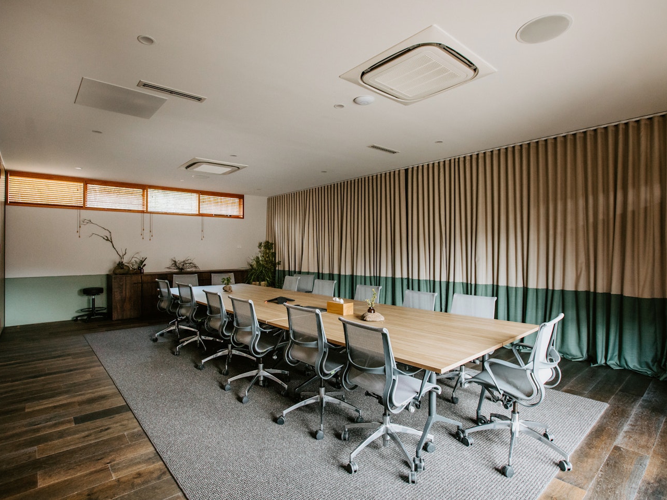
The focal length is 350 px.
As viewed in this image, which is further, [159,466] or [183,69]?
[183,69]

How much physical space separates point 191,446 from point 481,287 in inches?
174

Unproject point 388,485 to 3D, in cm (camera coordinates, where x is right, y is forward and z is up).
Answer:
(34, 217, -145)

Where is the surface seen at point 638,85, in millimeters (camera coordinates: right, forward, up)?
(2685, 3175, 1457)

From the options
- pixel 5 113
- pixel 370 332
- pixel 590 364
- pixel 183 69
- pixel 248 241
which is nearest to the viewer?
pixel 370 332

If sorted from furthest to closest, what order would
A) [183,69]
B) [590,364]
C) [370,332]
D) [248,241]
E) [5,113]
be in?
[248,241] > [590,364] > [5,113] > [183,69] > [370,332]

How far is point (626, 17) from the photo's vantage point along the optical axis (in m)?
2.23

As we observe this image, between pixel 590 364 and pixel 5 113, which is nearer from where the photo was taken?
pixel 5 113

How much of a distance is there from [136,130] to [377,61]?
309cm

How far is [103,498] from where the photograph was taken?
2.03 metres

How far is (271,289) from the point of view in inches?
236

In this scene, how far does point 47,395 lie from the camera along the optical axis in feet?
11.2

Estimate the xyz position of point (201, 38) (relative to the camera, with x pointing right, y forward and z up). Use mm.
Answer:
(-902, 2373, 1449)

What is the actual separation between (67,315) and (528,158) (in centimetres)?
861

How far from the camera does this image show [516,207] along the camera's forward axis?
503 centimetres

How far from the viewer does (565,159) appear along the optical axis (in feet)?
15.0

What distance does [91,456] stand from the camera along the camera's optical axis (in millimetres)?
2433

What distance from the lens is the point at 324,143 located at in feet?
15.7

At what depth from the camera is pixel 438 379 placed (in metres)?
3.86

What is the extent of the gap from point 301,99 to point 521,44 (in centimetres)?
184

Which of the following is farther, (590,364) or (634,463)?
(590,364)

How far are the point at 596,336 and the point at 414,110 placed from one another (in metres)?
3.49

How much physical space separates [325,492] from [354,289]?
215 inches
